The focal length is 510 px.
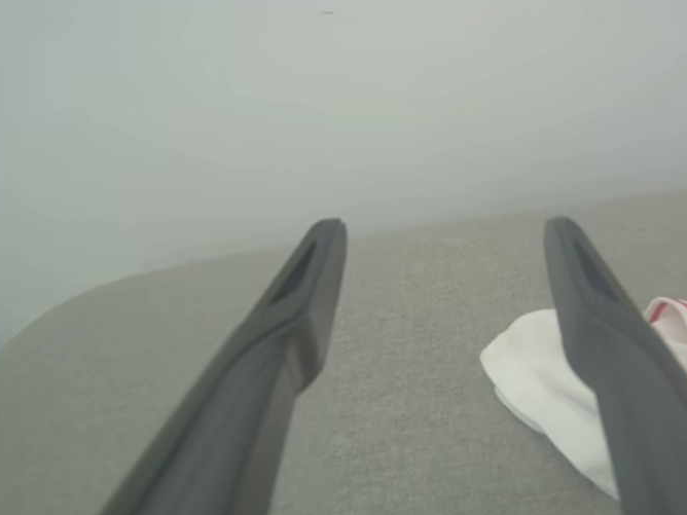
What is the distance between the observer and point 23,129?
622mm

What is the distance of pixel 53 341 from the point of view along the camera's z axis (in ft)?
1.441

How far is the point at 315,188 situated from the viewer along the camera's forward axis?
598 mm

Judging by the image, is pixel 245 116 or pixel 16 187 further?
pixel 16 187

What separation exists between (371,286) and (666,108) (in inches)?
14.84

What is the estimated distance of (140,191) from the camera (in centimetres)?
64.2

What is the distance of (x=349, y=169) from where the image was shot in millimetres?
576

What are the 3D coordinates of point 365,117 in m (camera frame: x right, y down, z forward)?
(0.022, -0.150, 0.538)

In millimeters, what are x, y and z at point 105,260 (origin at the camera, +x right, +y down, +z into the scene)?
(-292, 0, 712)

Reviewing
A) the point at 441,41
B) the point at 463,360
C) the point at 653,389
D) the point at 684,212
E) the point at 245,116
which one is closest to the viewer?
the point at 653,389

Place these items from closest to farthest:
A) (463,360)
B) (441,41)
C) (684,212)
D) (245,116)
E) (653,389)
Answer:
(653,389) → (463,360) → (684,212) → (441,41) → (245,116)

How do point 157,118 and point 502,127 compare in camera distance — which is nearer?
point 502,127

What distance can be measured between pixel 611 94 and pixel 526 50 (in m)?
0.105

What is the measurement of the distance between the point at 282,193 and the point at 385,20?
9.16 inches

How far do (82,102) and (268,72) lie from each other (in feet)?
0.683

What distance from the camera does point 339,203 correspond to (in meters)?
0.603

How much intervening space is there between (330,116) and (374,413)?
0.358 m

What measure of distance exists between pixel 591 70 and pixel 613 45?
1.25 inches

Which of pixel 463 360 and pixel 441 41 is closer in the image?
pixel 463 360

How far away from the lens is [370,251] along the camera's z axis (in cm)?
41.7

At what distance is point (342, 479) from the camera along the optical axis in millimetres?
249

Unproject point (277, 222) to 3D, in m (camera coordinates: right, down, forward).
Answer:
(-0.077, -0.044, 0.634)

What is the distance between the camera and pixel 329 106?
0.538 m
